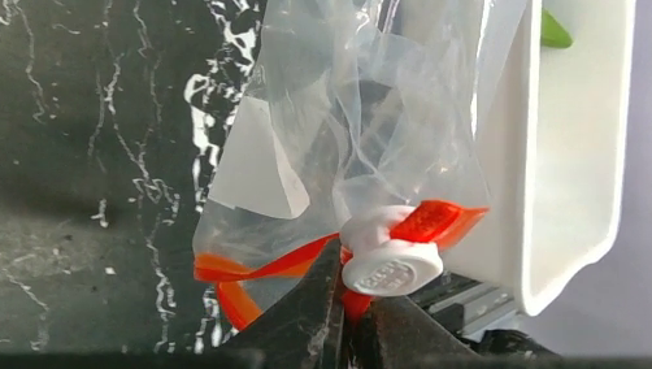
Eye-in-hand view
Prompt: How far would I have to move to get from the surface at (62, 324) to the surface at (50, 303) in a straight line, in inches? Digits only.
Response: 0.6

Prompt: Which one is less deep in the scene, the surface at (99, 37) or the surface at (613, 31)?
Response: surface at (99, 37)

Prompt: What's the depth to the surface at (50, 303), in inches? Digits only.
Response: 12.2

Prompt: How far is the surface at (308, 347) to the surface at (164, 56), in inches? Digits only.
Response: 11.8

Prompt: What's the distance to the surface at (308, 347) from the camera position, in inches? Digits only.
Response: 3.1

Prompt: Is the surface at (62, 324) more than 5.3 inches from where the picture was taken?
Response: Yes

